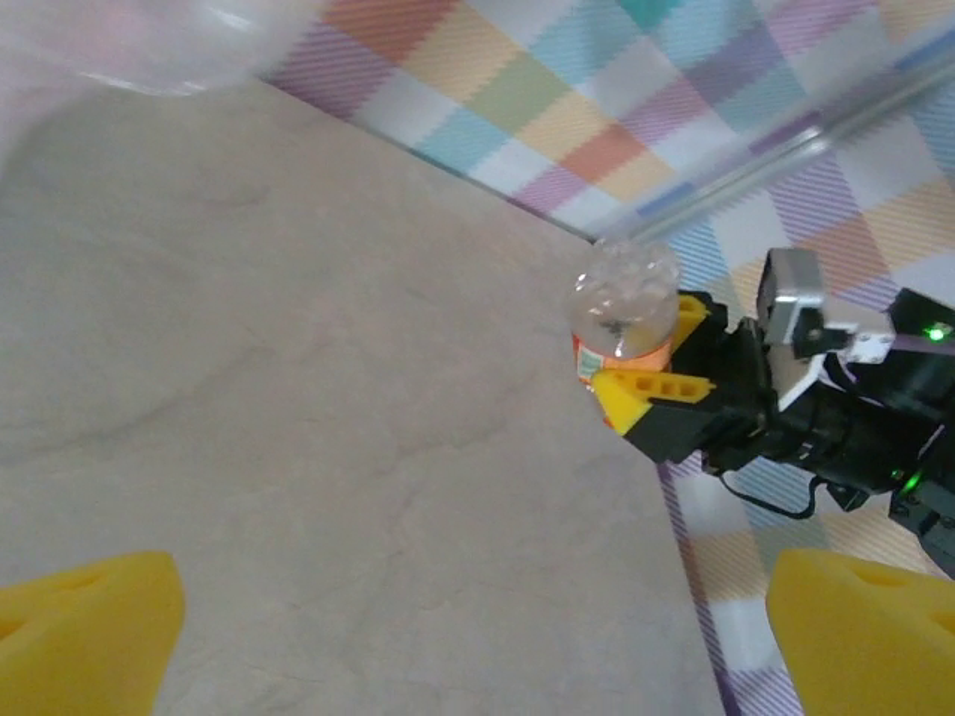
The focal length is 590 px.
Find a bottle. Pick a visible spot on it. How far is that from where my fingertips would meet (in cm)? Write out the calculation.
Where the fingertips would meet: at (474, 581), depth ≈ 9.3 cm
Bottle: at (624, 299), depth ≈ 30.2 cm
Ahead = object depth − fingertip depth = 30.2 − 9.3 = 20.9 cm
Right of the fingertips ≈ 7.9 cm
Down from the fingertips ≈ -6.7 cm
Total distance = √(ahead² + right² + down²) = √(20.9² + 7.9² + (-6.7)²) = 23.3 cm
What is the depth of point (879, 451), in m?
0.343
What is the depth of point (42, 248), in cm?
34.3
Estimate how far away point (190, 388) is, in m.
0.378
